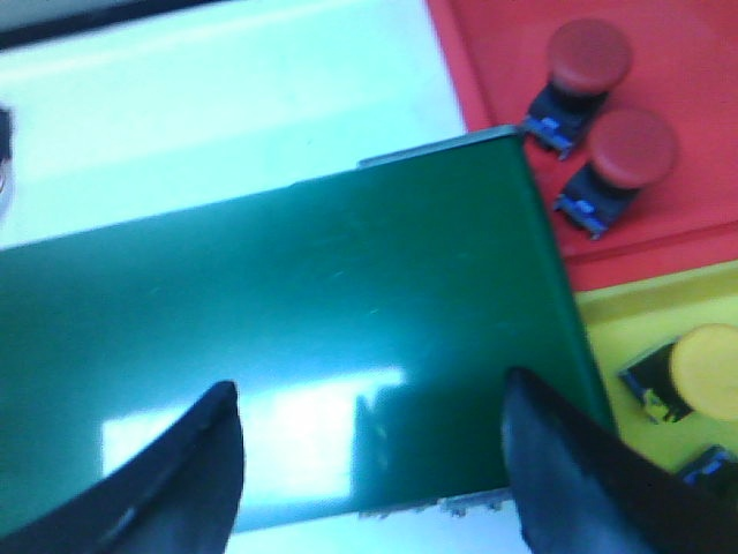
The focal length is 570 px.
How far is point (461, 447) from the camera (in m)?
0.23
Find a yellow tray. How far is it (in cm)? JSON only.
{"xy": [631, 317], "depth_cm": 30.4}
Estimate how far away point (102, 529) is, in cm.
6.6
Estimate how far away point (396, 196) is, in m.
0.26
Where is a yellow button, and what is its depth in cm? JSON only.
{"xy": [703, 364], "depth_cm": 22.5}
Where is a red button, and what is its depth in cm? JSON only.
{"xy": [590, 57], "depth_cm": 26.2}
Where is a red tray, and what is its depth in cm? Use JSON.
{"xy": [680, 225], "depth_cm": 31.1}
